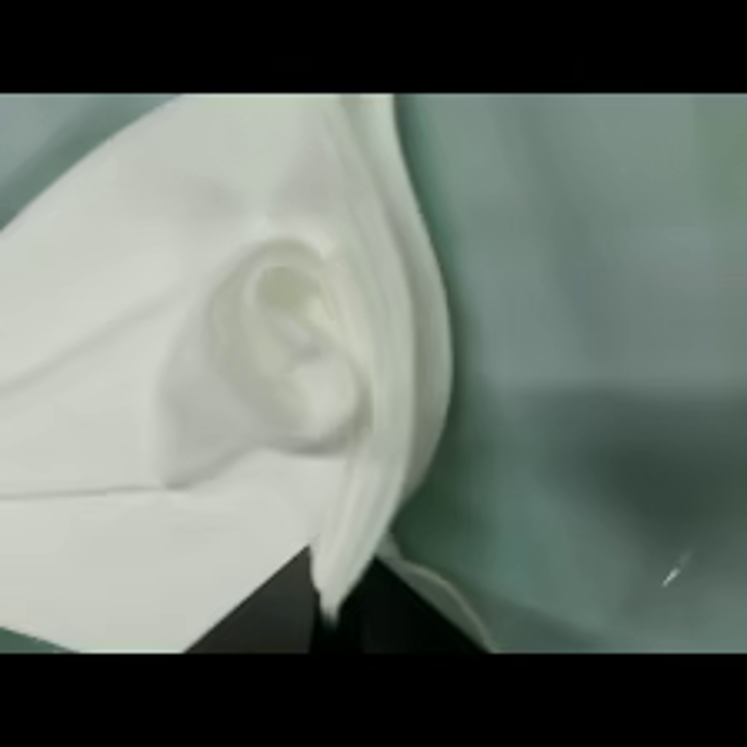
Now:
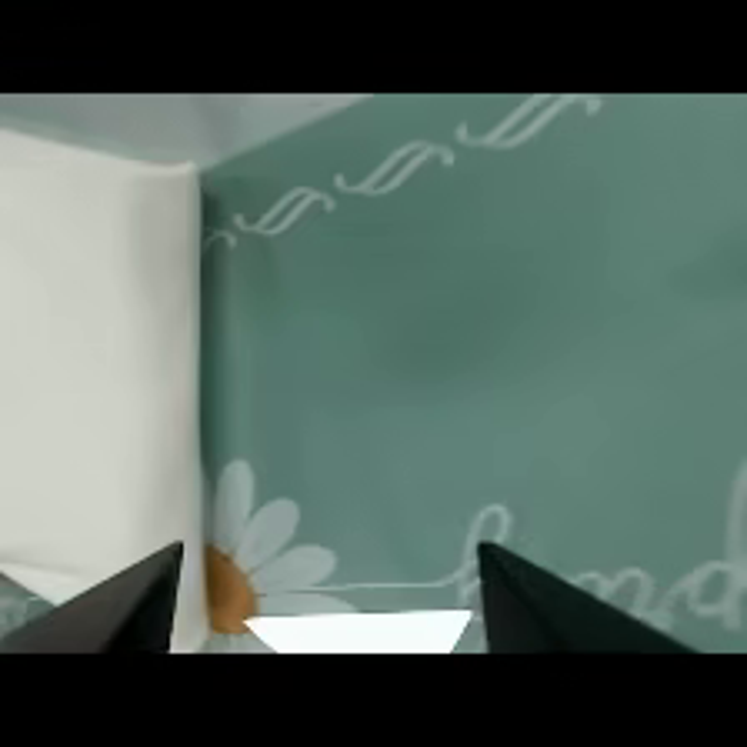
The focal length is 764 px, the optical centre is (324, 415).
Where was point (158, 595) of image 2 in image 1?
on the gripper
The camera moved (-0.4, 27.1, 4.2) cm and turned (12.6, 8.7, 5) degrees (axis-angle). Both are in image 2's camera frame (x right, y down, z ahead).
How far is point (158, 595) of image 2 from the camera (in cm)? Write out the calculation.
In image 1: it moves with the camera, so can't triangulate
Estimated depth ≈ 17.2 cm
